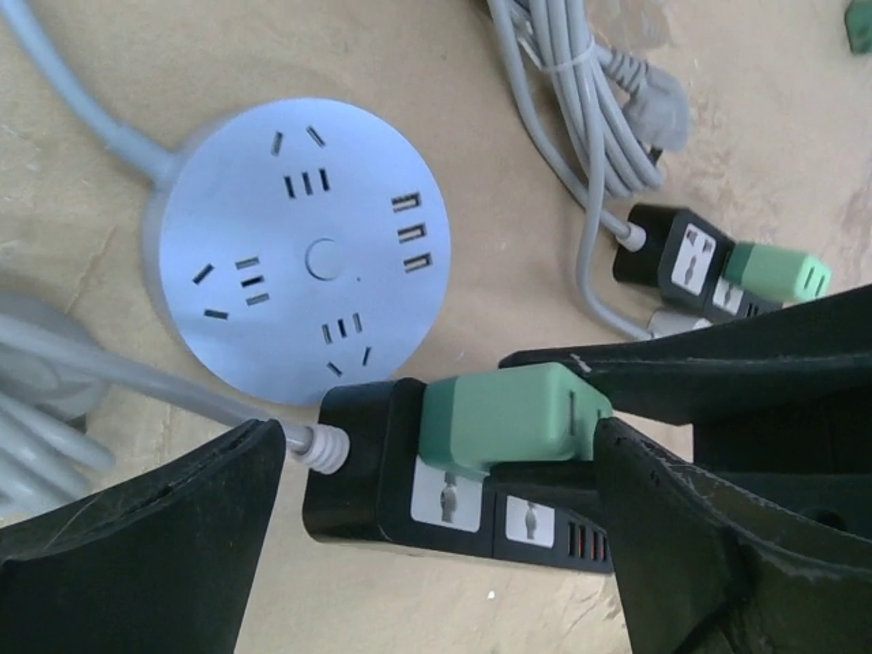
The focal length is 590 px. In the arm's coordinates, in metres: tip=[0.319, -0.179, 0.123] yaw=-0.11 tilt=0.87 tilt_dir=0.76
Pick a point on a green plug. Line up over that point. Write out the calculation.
Green plug: at (515, 414)
Going straight down, the gripper lands at: (381, 403)
Offset right in the image ≈ 0.021 m
Offset up in the image ≈ 0.001 m
Image right, in the arm's axes = (cos(yaw), sin(yaw)) = (cos(-0.11), sin(-0.11)) = (0.994, -0.110)
Image up, in the arm's axes = (-sin(yaw), cos(yaw)) = (0.110, 0.994)
Move = offset right * image right + offset up * image up = 0.021 * (0.994, -0.110) + 0.001 * (0.110, 0.994) = (0.021, -0.001) m
Target = tip + move = (0.319, -0.179) + (0.021, -0.001) = (0.340, -0.180) m
Distance to move = sqrt(0.021^2 + (-0.001)^2) = 0.021 m
Lined up before the move (within 0.02 m)? 0.021 >= 0.02, so no
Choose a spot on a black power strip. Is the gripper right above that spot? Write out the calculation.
Black power strip: at (391, 503)
Going straight down, the gripper lands at: (381, 403)
Offset right in the image ≈ -0.005 m
Offset up in the image ≈ -0.025 m
Image right, in the arm's axes = (cos(yaw), sin(yaw)) = (cos(-0.11), sin(-0.11)) = (0.994, -0.110)
Image up, in the arm's axes = (-sin(yaw), cos(yaw)) = (0.110, 0.994)
Move = offset right * image right + offset up * image up = -0.005 * (0.994, -0.110) + (-0.025) * (0.110, 0.994) = (-0.008, -0.024) m
Target = tip + move = (0.319, -0.179) + (-0.008, -0.024) = (0.311, -0.203) m
Distance to move = sqrt((-0.008)^2 + (-0.024)^2) = 0.025 m
Lined up (within 0.02 m)? 0.025 >= 0.02, so no
